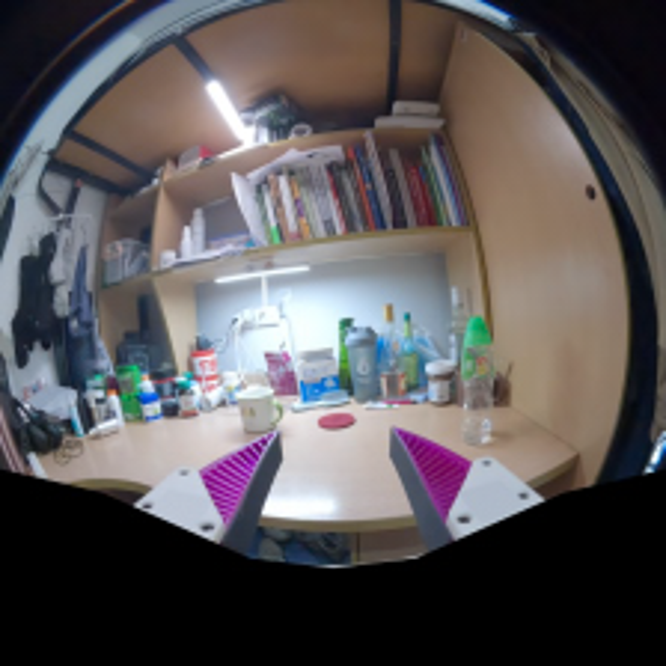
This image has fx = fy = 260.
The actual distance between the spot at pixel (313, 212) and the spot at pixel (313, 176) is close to 12 cm.
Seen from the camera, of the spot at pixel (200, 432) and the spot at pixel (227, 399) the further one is the spot at pixel (227, 399).
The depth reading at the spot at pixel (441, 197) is 63 cm.
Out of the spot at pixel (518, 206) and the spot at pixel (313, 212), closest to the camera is the spot at pixel (518, 206).
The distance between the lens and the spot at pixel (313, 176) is 67 cm.
